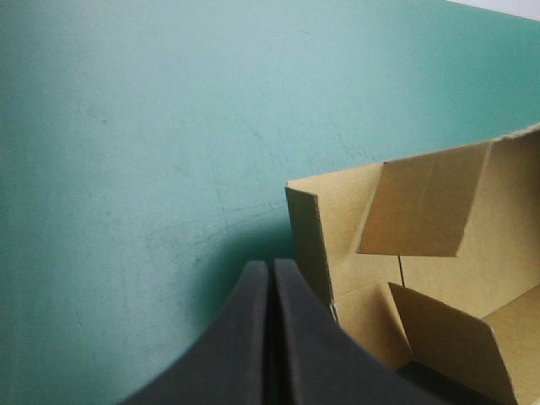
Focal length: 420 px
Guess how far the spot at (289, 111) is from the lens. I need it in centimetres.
about 45.2 centimetres
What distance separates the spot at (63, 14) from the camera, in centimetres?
about 38.8 centimetres
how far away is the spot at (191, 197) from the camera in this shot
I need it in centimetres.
about 36.4 centimetres
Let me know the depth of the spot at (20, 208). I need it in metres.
about 0.306 metres
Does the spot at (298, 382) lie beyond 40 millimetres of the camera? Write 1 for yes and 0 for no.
1
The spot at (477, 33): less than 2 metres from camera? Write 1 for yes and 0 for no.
1
